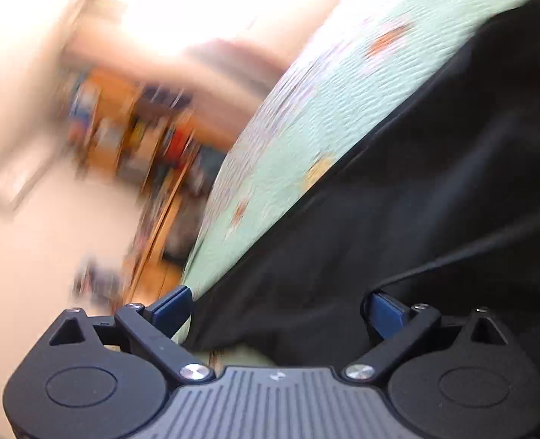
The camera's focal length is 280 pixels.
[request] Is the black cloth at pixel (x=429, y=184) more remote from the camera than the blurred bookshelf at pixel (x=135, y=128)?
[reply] No
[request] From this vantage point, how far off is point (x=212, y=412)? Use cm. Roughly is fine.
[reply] Approx. 4 cm
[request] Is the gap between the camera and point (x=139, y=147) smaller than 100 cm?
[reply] No
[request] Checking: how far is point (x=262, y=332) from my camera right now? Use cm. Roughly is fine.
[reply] Approx. 35 cm
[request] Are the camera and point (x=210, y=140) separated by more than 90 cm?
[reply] Yes
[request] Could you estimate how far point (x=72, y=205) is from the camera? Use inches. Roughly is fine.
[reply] Approx. 84 in
